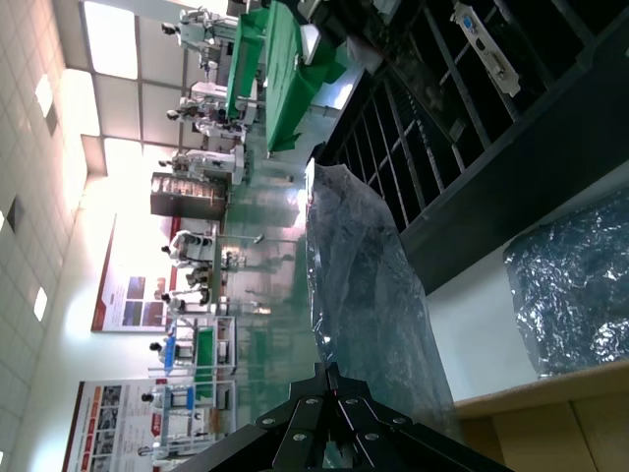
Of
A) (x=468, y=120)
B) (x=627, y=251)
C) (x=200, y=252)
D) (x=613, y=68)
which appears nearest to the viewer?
(x=613, y=68)

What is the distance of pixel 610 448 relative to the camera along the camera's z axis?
1.222 ft

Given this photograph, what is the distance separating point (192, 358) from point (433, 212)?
257.82 inches

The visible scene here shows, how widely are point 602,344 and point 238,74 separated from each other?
4.694 m

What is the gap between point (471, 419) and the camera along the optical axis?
494mm

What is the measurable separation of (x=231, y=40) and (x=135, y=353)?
5311 mm

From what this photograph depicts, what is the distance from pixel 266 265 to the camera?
5050mm

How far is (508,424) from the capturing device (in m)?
0.474

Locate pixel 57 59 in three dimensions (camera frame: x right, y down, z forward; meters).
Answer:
(-4.057, -2.786, 6.079)

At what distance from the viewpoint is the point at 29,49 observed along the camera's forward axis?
5239mm

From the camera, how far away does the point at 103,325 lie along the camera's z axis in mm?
6669

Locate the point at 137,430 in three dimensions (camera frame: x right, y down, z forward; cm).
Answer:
(-279.2, 312.7, 609.8)

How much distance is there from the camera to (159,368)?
20.204ft

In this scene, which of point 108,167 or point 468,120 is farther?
point 108,167

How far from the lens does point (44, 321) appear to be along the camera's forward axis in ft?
20.851

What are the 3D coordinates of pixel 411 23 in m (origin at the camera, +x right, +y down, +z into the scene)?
(0.140, -0.298, 0.540)

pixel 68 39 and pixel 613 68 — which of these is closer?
pixel 613 68

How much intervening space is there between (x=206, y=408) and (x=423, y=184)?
6.509 m

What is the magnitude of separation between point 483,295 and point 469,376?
119mm

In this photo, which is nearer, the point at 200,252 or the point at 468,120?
the point at 468,120

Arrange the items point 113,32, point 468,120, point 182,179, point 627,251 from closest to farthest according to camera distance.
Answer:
point 627,251 → point 468,120 → point 113,32 → point 182,179

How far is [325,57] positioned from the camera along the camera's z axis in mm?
1573

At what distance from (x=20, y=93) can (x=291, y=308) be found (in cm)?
469.1
